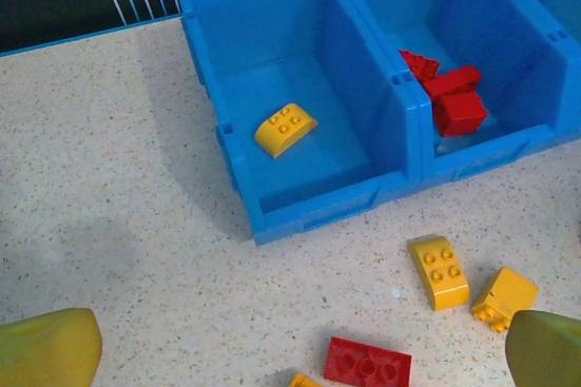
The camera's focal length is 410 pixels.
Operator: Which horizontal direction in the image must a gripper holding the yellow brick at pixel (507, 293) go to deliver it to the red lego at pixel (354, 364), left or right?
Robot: Left.
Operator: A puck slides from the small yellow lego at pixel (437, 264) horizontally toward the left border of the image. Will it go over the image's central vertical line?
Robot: Yes.
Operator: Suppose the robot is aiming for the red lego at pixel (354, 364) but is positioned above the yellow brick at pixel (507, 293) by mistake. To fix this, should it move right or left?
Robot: Left.
